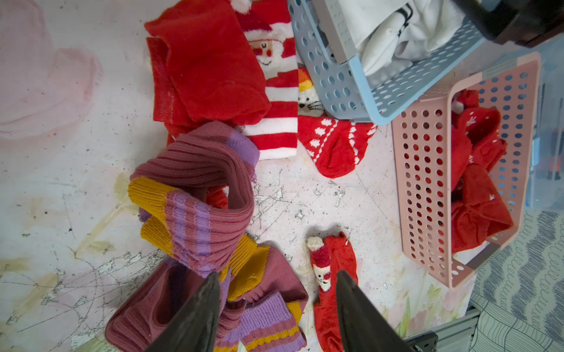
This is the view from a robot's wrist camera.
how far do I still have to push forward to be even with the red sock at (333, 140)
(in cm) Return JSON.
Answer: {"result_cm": 18.0}
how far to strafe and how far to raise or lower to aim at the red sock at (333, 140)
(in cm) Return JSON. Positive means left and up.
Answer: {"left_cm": -7.1, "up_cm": 0.8}
